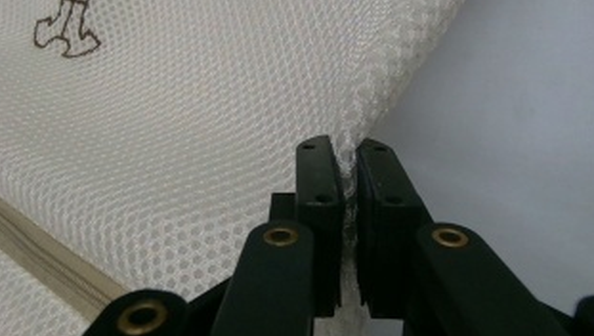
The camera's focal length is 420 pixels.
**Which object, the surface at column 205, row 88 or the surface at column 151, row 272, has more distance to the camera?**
surface at column 205, row 88

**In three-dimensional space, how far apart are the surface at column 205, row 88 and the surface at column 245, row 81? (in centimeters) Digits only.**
1.8

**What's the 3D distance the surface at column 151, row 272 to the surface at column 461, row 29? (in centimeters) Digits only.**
14.6

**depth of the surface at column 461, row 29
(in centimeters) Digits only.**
16.6

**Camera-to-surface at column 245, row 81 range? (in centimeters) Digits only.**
16.4

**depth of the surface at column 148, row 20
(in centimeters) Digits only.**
18.8

